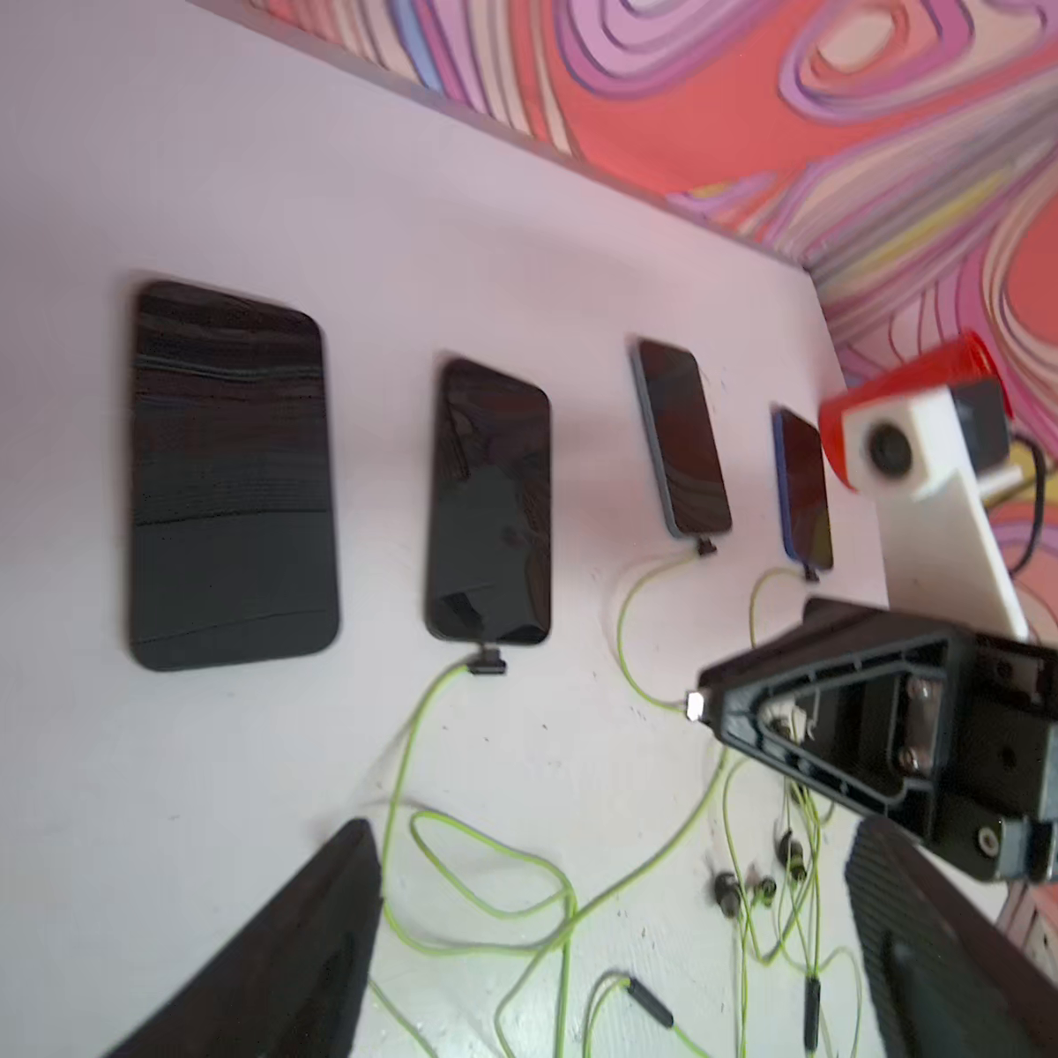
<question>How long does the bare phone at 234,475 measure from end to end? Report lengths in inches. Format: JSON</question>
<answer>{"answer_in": 5.9}</answer>
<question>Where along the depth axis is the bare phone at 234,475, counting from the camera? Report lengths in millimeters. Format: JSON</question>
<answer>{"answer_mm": 240}</answer>
